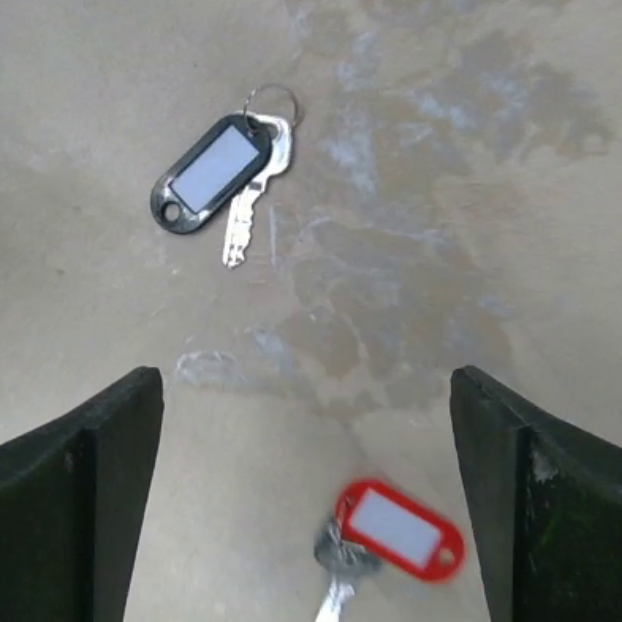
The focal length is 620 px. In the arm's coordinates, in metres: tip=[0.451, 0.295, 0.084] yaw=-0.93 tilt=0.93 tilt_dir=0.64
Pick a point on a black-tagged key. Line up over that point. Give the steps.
Black-tagged key: at (222, 178)
Going straight down, the gripper lands at: (309, 366)
Gap right in the picture: about -0.029 m
Gap up in the picture: about 0.065 m
Picture right, in the arm's axes = (cos(yaw), sin(yaw)) = (cos(-0.93), sin(-0.93)) = (0.598, -0.802)
Picture up, in the arm's axes = (-sin(yaw), cos(yaw)) = (0.802, 0.598)
Move = gap right * picture right + gap up * picture up = -0.029 * (0.598, -0.802) + 0.065 * (0.802, 0.598) = (0.035, 0.062) m
Target = tip + move = (0.451, 0.295) + (0.035, 0.062) = (0.486, 0.357) m
Length of the move = sqrt(0.035^2 + 0.062^2) = 0.071 m
Already lined up (within 0.02 m)? 0.071 >= 0.02, so no
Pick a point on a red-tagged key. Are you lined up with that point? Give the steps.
Red-tagged key: at (390, 535)
Going straight down, the gripper lands at: (309, 366)
Gap right in the picture: about 0.028 m
Gap up in the picture: about -0.058 m
Picture right, in the arm's axes = (cos(yaw), sin(yaw)) = (cos(-0.93), sin(-0.93)) = (0.598, -0.802)
Picture up, in the arm's axes = (-sin(yaw), cos(yaw)) = (0.802, 0.598)
Move = gap right * picture right + gap up * picture up = 0.028 * (0.598, -0.802) + (-0.058) * (0.802, 0.598) = (-0.030, -0.057) m
Target = tip + move = (0.451, 0.295) + (-0.030, -0.057) = (0.421, 0.238) m
Length of the move = sqrt((-0.030)^2 + (-0.057)^2) = 0.064 m
Lined up (within 0.02 m)? 0.064 >= 0.02, so no
